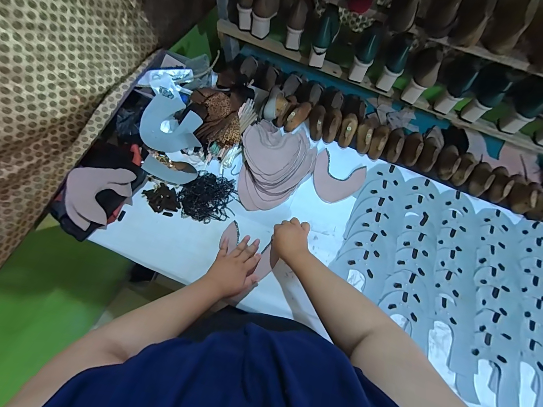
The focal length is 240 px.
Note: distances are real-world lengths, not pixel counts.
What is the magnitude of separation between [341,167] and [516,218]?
0.551m

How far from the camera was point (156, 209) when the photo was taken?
682mm

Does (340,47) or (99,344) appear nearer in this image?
(99,344)

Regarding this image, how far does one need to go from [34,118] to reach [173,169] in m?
0.331

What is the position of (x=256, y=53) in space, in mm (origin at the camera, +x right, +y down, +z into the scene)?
(-71, -703, 1114)

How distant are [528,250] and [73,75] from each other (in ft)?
4.473

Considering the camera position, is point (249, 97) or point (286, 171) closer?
point (286, 171)

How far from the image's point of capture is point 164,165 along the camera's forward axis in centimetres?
72.1

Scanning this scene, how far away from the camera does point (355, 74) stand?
72.9cm

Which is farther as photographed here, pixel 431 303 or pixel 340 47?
pixel 340 47

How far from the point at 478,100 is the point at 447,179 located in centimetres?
23.5

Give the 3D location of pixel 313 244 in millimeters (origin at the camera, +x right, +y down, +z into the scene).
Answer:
(118, 117, 677)

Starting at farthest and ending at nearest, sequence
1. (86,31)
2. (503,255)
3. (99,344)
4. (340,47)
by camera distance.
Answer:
(340,47), (503,255), (86,31), (99,344)

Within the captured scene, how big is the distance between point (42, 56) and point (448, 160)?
1.134 metres

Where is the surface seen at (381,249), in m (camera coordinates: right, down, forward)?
(0.312, 0.132, 0.674)

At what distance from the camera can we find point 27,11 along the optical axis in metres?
0.496

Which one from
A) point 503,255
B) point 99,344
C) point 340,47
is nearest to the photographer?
point 99,344

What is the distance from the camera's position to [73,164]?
67.6 centimetres

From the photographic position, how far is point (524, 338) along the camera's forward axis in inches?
24.31

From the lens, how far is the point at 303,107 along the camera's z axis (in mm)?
805

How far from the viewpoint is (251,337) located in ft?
0.938

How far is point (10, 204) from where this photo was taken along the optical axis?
2.102 feet

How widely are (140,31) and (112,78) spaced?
0.177 m
